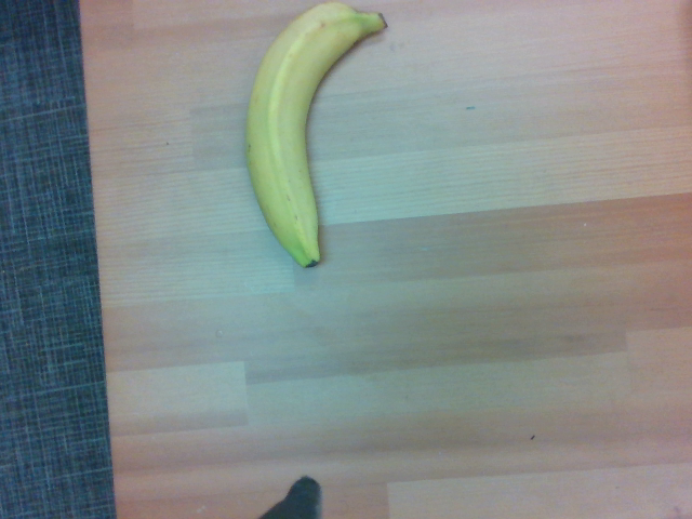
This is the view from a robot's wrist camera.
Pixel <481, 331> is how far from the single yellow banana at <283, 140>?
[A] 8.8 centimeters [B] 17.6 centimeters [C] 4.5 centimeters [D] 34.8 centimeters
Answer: B
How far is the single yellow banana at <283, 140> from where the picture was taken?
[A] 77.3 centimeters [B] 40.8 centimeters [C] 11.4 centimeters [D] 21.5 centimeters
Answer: B
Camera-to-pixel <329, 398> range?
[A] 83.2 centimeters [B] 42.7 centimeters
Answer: B
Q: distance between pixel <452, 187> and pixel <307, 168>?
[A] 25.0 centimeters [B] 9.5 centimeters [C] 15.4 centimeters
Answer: B
